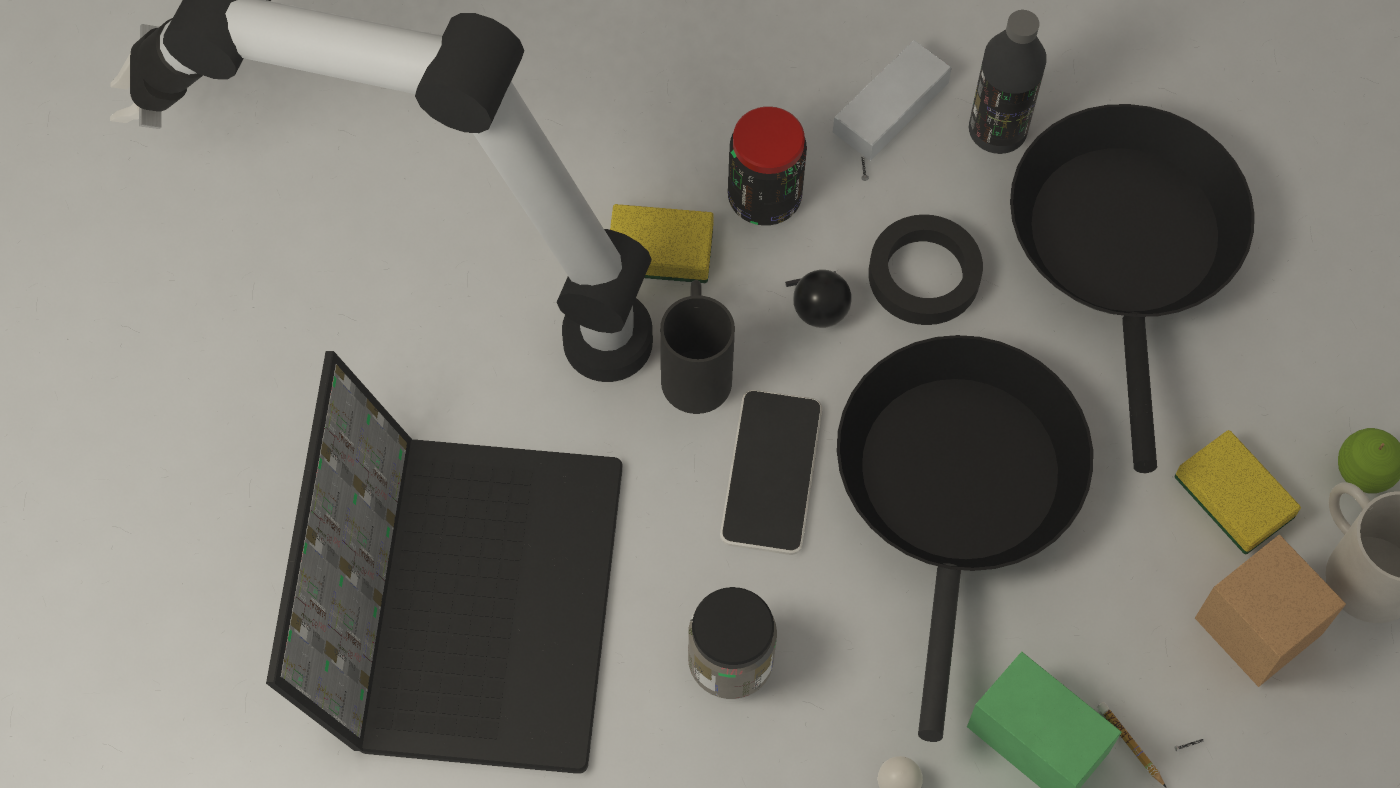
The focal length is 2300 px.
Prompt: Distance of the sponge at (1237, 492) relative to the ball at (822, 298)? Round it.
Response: 0.4 m

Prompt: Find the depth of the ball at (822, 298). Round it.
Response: 2.2 m

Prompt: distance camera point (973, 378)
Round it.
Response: 2.2 m

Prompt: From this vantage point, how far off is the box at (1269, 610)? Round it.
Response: 2.0 m

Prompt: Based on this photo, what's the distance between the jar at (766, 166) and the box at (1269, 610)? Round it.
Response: 0.6 m

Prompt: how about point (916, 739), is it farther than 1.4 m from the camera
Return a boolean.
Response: True

